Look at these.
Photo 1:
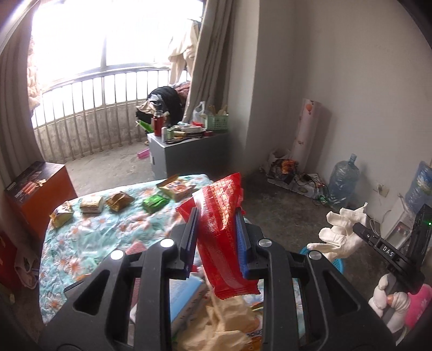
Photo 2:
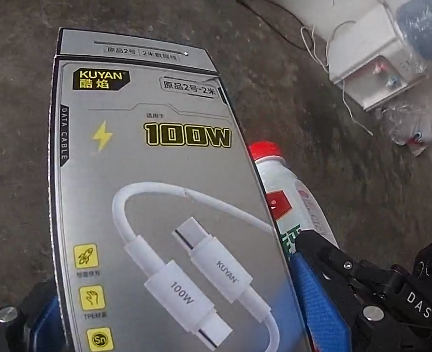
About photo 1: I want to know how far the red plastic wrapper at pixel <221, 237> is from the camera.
It's 0.3 feet away.
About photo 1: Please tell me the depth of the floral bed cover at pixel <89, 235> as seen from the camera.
1.0 feet, roughly.
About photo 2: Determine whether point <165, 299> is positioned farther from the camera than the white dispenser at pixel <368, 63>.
no
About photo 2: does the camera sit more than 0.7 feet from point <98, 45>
no
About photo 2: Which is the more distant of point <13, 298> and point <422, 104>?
That's point <422, 104>.
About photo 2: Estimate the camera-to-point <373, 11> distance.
It's roughly 3.2 feet from the lens.
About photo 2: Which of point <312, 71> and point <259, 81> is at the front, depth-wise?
Point <259, 81> is the nearer one.
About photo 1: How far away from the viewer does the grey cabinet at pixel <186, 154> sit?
Approximately 4.0 feet.
